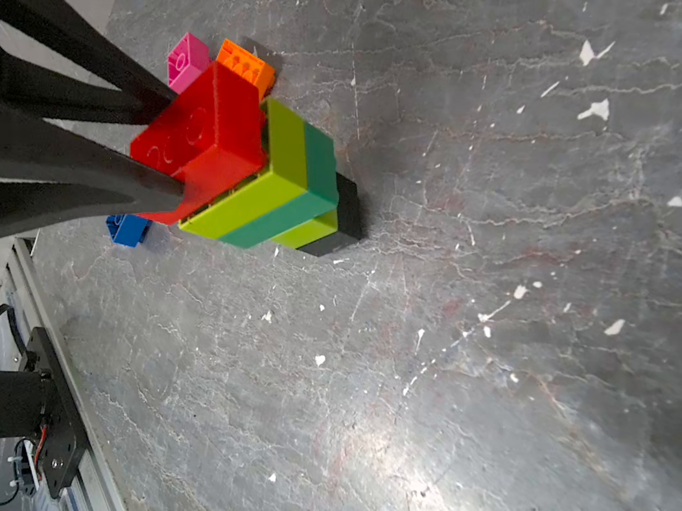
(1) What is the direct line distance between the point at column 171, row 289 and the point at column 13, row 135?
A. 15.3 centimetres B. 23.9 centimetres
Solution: B
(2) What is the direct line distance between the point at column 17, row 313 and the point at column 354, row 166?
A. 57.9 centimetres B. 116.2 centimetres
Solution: A
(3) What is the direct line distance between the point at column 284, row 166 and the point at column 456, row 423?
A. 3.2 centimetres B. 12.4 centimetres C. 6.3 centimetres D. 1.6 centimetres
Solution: B
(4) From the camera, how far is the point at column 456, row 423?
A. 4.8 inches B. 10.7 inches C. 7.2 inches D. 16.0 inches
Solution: C
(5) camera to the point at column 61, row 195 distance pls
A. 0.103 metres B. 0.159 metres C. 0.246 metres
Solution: B
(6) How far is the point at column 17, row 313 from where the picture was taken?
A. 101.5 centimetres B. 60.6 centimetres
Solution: B
